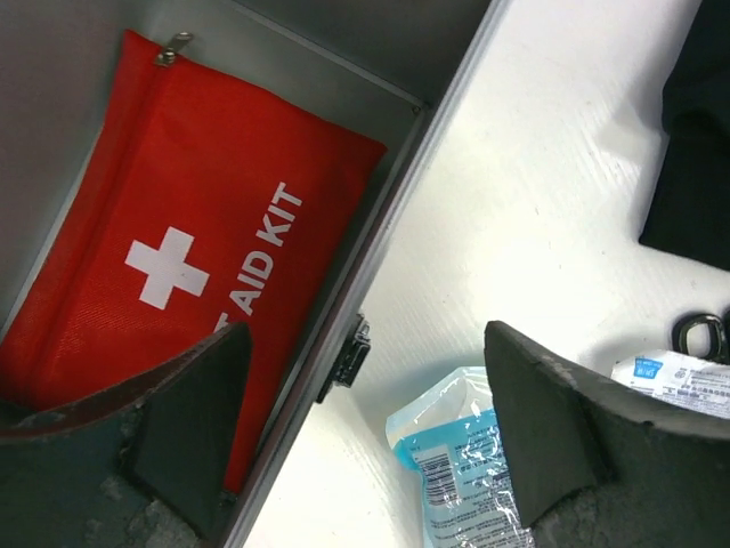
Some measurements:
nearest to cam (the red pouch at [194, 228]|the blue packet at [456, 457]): red pouch
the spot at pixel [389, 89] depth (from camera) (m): 0.239
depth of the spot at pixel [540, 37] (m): 0.245
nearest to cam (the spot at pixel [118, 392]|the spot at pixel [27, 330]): spot at pixel [118, 392]
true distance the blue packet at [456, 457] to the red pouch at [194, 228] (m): 0.175
